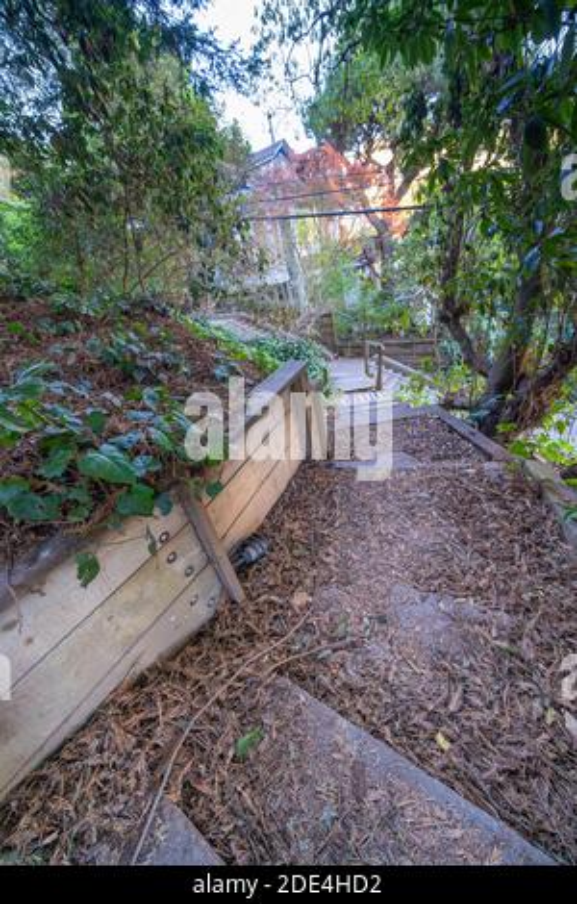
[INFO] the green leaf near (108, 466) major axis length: 132 mm
